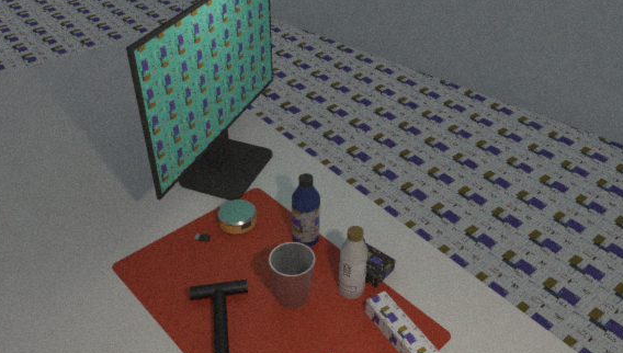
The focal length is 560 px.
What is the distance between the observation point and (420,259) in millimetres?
1189

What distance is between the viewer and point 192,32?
1.112 metres

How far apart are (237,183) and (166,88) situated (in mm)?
362

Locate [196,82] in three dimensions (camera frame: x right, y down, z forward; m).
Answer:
(-0.242, -0.198, 1.176)

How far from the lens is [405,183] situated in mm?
2612

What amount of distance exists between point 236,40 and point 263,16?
0.148 metres

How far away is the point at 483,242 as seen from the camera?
2.309 meters

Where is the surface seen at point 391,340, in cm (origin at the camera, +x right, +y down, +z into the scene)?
(14.5, 29.8, 102.1)

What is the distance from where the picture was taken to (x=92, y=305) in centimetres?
109.1

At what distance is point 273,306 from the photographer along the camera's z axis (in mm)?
1090

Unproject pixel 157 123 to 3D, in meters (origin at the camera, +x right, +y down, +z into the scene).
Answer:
(-0.297, -0.103, 1.077)

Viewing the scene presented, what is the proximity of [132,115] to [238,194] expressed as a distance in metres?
0.502

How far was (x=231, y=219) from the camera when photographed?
4.034 feet

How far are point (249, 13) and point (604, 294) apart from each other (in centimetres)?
170.1

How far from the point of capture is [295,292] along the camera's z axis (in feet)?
3.431

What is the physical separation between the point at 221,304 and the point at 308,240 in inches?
9.42

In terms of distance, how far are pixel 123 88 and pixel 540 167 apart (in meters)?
1.988

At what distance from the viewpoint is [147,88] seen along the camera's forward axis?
1.019 meters
